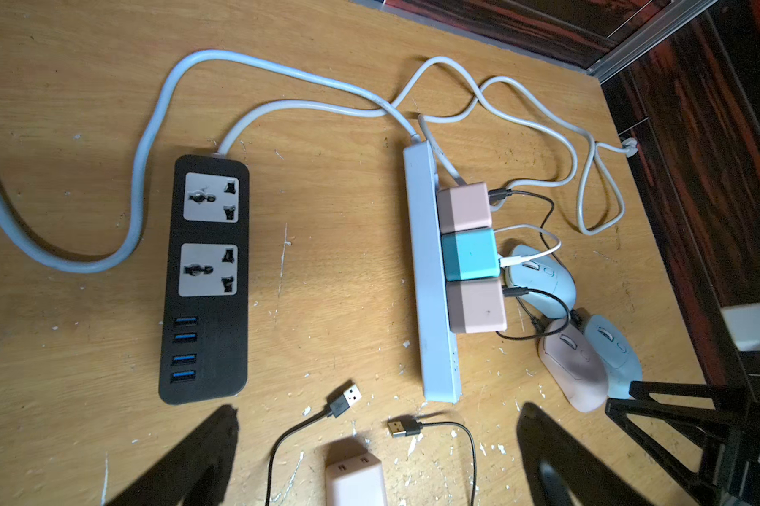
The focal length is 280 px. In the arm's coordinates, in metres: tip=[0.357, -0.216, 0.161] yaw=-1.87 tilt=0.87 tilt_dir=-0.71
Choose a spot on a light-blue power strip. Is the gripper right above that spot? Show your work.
Light-blue power strip: pixel (432, 280)
Spot straight below the gripper: (292, 379)
Offset right in the image ≈ 0.104 m
Offset up in the image ≈ 0.074 m
Image right, in the arm's axes = (cos(yaw), sin(yaw)) = (cos(-1.87), sin(-1.87)) = (-0.295, -0.956)
Image up, in the arm's axes = (-sin(yaw), cos(yaw)) = (0.956, -0.295)
Move = offset right × image right + offset up × image up = 0.104 × (-0.295, -0.956) + 0.074 × (0.956, -0.295) = (0.040, -0.121) m
Goal = tip + move = (0.357, -0.216) + (0.040, -0.121) = (0.397, -0.337) m
Length of the move = √(0.040² + (-0.121)²) = 0.127 m
Lined up (within 0.02 m)? 0.127 ≥ 0.02, so no
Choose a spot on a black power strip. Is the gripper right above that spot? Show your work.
Black power strip: pixel (205, 280)
Spot straight below the gripper: (292, 379)
Offset right in the image ≈ -0.066 m
Offset up in the image ≈ 0.061 m
Image right, in the arm's axes = (cos(yaw), sin(yaw)) = (cos(-1.87), sin(-1.87)) = (-0.295, -0.956)
Image up, in the arm's axes = (-sin(yaw), cos(yaw)) = (0.956, -0.295)
Move = offset right × image right + offset up × image up = -0.066 × (-0.295, -0.956) + 0.061 × (0.956, -0.295) = (0.078, 0.045) m
Goal = tip + move = (0.357, -0.216) + (0.078, 0.045) = (0.435, -0.171) m
Length of the move = √(0.078² + 0.045²) = 0.090 m
Lined up (within 0.02 m)? 0.090 ≥ 0.02, so no
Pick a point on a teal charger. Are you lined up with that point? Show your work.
Teal charger: pixel (469, 254)
Spot straight below the gripper: (292, 379)
Offset right in the image ≈ 0.129 m
Offset up in the image ≈ 0.094 m
Image right, in the arm's axes = (cos(yaw), sin(yaw)) = (cos(-1.87), sin(-1.87)) = (-0.295, -0.956)
Image up, in the arm's axes = (-sin(yaw), cos(yaw)) = (0.956, -0.295)
Move = offset right × image right + offset up × image up = 0.129 × (-0.295, -0.956) + 0.094 × (0.956, -0.295) = (0.052, -0.151) m
Goal = tip + move = (0.357, -0.216) + (0.052, -0.151) = (0.409, -0.367) m
Length of the move = √(0.052² + (-0.151)²) = 0.160 m
Lined up (within 0.02 m)? 0.160 ≥ 0.02, so no
